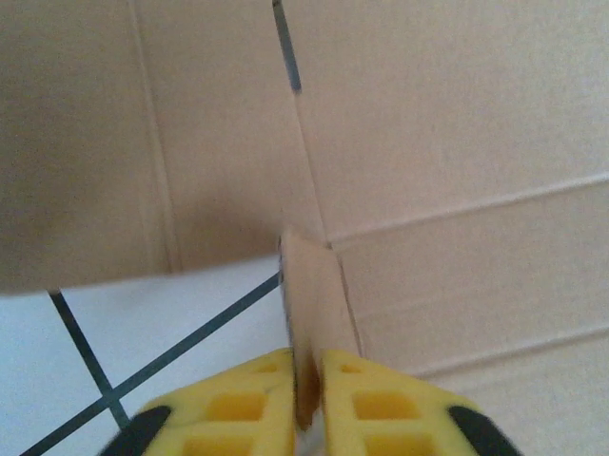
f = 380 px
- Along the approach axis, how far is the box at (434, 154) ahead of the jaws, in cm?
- 6.9 centimetres.
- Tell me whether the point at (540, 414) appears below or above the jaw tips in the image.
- Below.
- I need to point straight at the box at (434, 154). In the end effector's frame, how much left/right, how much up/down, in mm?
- 47 millimetres to the right and 35 millimetres up.
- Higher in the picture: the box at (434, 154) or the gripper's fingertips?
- The box at (434, 154).
